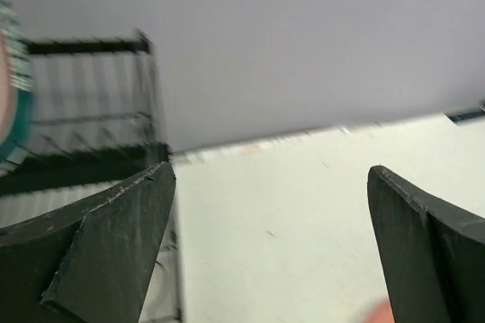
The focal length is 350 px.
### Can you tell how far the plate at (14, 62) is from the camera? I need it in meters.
0.361 m

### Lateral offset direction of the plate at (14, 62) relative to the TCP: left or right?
Left

